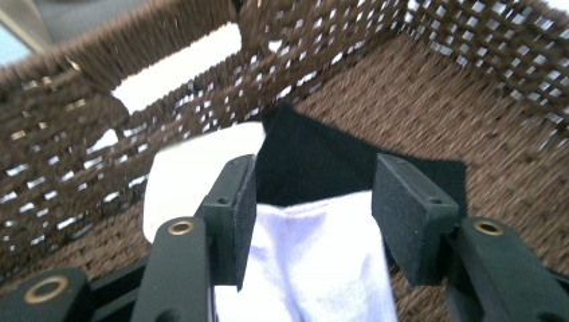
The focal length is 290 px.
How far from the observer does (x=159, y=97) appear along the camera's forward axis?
168mm

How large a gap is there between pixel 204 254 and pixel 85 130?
0.441ft

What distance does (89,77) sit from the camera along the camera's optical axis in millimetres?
137

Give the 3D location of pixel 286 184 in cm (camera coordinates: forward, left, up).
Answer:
(15.9, -0.1, -1.3)

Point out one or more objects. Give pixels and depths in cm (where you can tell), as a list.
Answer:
- basket wall (168, 74): 16.8 cm
- black cloth (321, 157): 16.0 cm
- pale lilac cloth (316, 262)

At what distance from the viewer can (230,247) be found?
7.3 cm

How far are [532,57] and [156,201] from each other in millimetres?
251

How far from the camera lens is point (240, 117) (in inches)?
8.46

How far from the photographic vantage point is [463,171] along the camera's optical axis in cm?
18.0

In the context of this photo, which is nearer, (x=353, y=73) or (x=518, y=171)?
(x=518, y=171)

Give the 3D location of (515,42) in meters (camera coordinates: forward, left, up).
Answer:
(0.184, -0.147, 0.076)

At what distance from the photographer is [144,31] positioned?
0.14 m

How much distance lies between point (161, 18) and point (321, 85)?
13.2cm

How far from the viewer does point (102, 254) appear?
18.9 centimetres

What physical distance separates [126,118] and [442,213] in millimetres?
161

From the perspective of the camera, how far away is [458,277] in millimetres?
67

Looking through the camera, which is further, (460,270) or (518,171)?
(518,171)

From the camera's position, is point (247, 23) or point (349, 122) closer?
point (247, 23)
